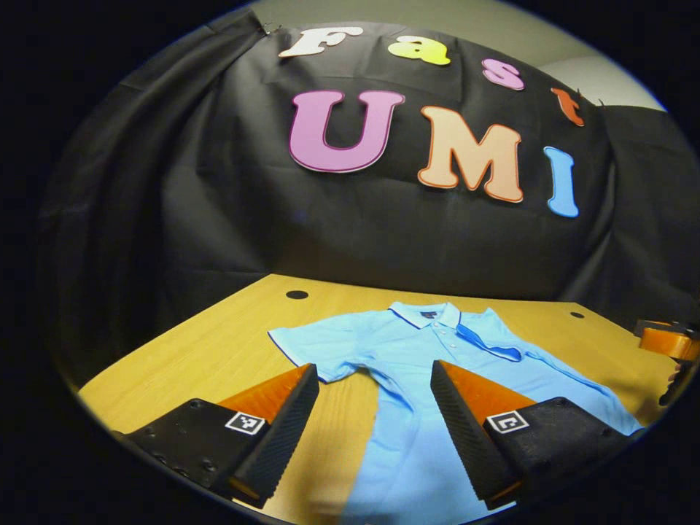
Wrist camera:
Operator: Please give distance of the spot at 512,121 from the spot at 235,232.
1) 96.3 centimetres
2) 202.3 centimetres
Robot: 1
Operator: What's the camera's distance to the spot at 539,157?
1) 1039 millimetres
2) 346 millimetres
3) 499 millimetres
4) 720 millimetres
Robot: 3
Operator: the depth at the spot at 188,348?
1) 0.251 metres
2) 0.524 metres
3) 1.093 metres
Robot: 1
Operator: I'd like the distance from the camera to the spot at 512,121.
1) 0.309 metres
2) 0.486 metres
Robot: 2
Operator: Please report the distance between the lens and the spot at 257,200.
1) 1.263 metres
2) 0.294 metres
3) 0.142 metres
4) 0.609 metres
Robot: 4
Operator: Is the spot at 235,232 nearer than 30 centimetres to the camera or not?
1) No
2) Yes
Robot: 1
